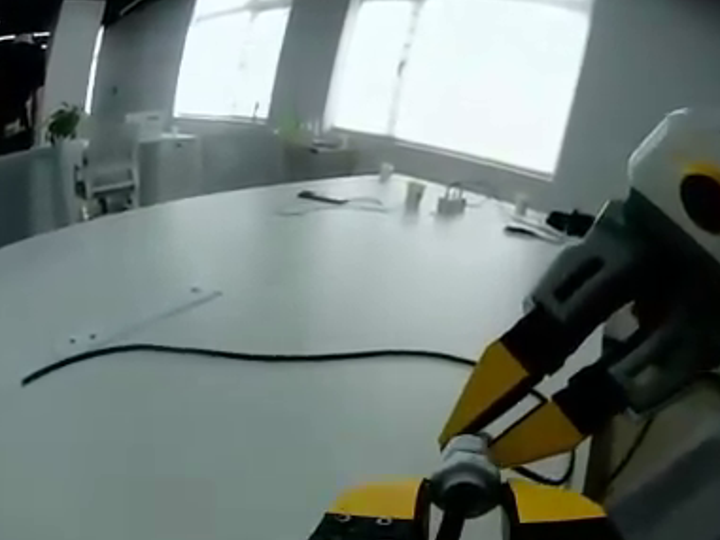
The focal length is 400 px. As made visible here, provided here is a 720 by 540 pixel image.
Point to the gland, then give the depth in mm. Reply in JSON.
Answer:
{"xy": [462, 474], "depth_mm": 93}

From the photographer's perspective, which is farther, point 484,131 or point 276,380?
point 484,131

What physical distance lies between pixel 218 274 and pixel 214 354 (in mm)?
254

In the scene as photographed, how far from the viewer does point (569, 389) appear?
0.132 meters

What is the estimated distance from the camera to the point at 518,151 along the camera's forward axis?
2323 mm

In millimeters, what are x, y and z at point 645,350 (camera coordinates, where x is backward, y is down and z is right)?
(-124, 31, 109)

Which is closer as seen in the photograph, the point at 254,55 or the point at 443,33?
the point at 443,33

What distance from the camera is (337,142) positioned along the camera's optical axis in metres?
2.932

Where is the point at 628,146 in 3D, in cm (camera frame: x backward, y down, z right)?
(-185.4, -76.7, 149.4)

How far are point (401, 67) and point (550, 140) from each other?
4.029 feet

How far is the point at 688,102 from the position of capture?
61.34 inches

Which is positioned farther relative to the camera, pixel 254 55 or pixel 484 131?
pixel 254 55

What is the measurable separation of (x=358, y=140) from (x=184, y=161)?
5.532ft

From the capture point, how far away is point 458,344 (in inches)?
22.25

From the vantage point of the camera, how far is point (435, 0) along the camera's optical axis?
2406mm

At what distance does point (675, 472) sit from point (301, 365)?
41.7 cm

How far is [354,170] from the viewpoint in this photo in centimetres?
299.1

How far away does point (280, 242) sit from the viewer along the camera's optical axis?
0.899 metres
